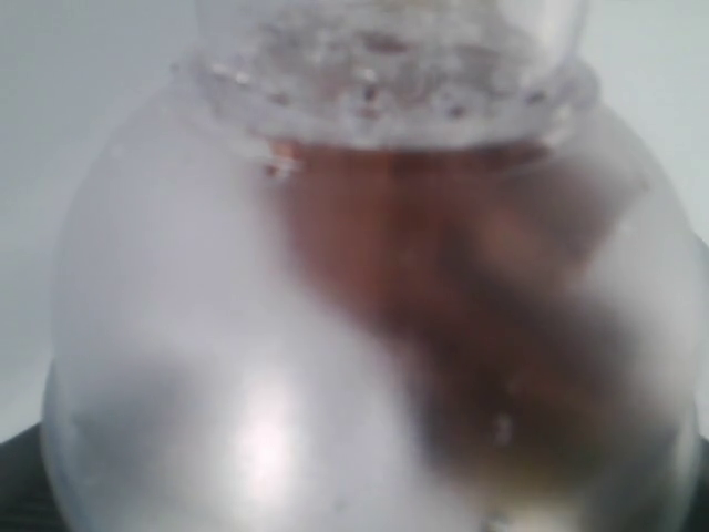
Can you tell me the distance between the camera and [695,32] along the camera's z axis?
1.005 ft

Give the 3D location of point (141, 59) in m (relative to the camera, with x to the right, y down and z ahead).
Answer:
(-0.125, -0.107, 0.324)

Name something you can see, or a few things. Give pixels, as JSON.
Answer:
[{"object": "measuring cup", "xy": [222, 333]}]

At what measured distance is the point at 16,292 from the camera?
0.33 metres

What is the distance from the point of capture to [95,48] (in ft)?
1.04

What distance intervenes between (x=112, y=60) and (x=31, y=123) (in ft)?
0.19

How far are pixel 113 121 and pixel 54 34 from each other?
0.177 ft

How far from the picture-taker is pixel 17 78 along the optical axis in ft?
1.00

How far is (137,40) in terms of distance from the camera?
32.2 centimetres

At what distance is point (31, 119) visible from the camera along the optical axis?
0.31 meters

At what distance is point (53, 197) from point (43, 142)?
32 mm

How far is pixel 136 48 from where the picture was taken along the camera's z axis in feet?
1.06

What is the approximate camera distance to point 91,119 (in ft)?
1.05

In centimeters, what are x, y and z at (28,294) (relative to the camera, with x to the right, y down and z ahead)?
(-19.2, 3.1, 32.7)
